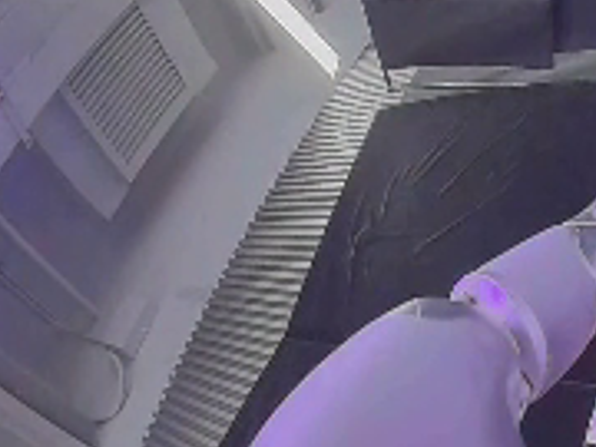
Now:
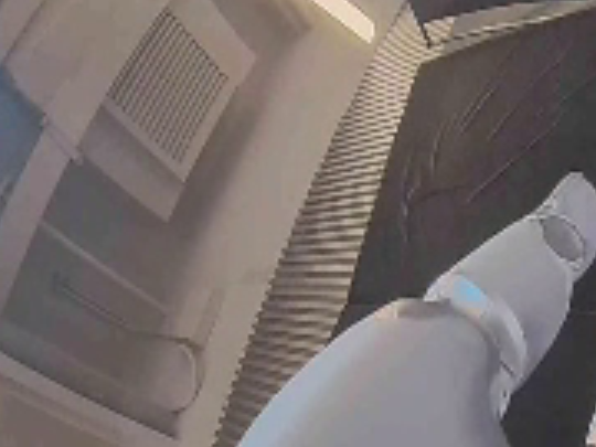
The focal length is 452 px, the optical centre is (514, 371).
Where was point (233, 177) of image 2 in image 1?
[180, 187]
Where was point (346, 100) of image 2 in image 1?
[301, 130]
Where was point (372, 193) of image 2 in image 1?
[320, 228]
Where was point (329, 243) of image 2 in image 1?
[271, 271]
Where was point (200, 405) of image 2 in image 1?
[124, 419]
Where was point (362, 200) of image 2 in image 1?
[309, 233]
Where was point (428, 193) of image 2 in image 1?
[374, 239]
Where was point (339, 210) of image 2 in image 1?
[284, 239]
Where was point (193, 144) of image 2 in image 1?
[144, 146]
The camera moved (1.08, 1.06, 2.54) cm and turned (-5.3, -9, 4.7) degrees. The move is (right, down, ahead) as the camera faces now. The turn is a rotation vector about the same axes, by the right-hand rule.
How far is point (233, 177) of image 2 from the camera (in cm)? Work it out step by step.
Same point in image 1: (180, 187)
Lens distortion: too large to triangulate
Depth by eye ≈ 186.0 cm
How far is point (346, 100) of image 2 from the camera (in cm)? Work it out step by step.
Same point in image 1: (301, 130)
Lens distortion: too large to triangulate
Depth by eye ≈ 168.9 cm
